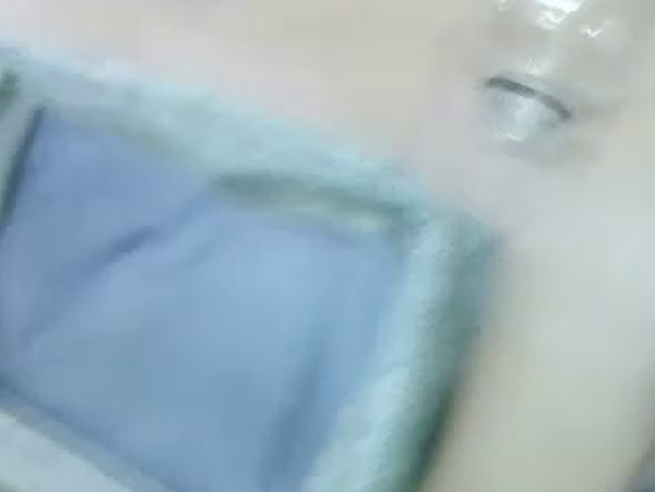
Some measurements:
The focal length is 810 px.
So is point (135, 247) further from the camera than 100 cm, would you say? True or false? False.
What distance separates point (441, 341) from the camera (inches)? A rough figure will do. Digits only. 11
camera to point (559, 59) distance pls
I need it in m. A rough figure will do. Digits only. 0.35
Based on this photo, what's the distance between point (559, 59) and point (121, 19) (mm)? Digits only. 240
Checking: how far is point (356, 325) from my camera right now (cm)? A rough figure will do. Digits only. 36
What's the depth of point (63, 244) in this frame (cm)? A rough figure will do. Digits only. 42
